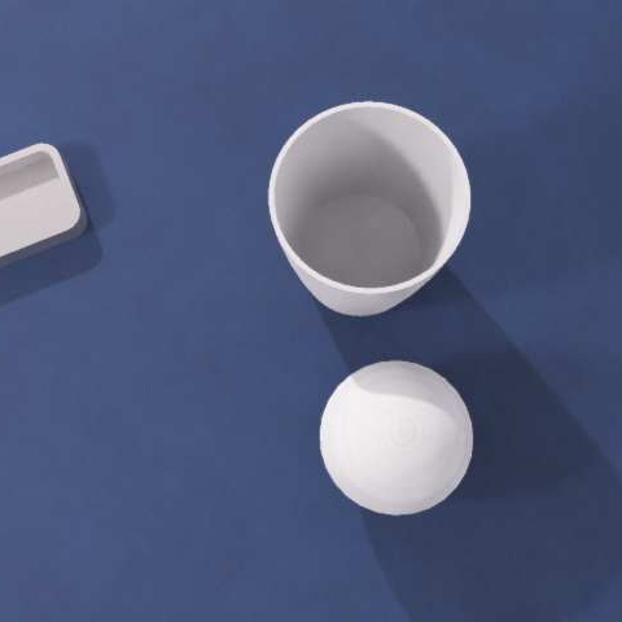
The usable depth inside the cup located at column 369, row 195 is 8.1 centimetres.
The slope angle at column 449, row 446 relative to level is 38°.
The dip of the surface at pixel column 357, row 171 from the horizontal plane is 83°.
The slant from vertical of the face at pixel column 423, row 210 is 7°.
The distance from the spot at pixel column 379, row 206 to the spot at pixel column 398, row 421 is 12.5 centimetres.
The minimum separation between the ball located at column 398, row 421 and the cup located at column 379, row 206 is 2.4 centimetres.
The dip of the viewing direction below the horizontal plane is 78°.
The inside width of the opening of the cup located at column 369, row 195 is 7.6 centimetres.
